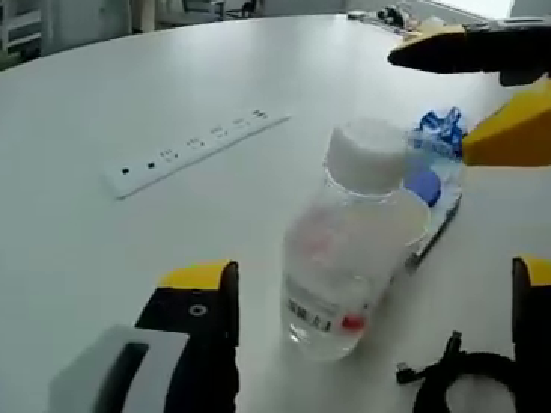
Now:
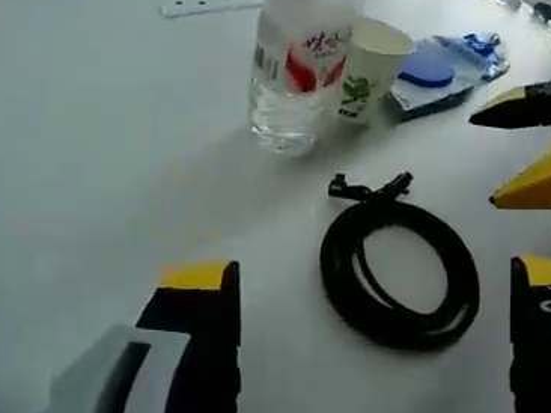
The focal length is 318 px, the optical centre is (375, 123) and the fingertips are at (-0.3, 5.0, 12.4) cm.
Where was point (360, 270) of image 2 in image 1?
out of view
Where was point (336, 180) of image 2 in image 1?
[401, 371]
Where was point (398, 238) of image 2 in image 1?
[470, 384]
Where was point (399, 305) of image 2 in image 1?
out of view
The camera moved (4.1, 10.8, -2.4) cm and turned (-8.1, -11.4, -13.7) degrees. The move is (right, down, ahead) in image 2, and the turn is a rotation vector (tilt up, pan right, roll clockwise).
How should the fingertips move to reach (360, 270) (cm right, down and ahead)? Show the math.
In image 1: out of view, so can't triangulate
Depth by eye ~ 17.0 cm
Right of the camera ~ -0.9 cm
Down from the camera ~ 8.6 cm
Offset = (right, down, depth) - fingertips = (-0.9, 8.6, 17.0) - (-0.3, 5.0, 12.4) = (-0.6, 3.6, 4.6) cm
If I closed now, would that point be between the fingertips? no
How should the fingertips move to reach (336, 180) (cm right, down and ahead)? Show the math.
In image 1: (401, 371)
Lens distortion: too large to triangulate
Depth by eye ~ 21.0 cm
Right of the camera = (x - centre x) * depth / focal length = (336 - 375) * 21.0 / 318 = -2.6 cm
Down from the camera = (y - centre y) * depth / focal length = (180 - 123) * 21.0 / 318 = 3.8 cm
Offset = (right, down, depth) - fingertips = (-2.6, 3.8, 21.0) - (-0.3, 5.0, 12.4) = (-2.3, -1.2, 8.6) cm
If I closed now, would that point be between the fingertips? no
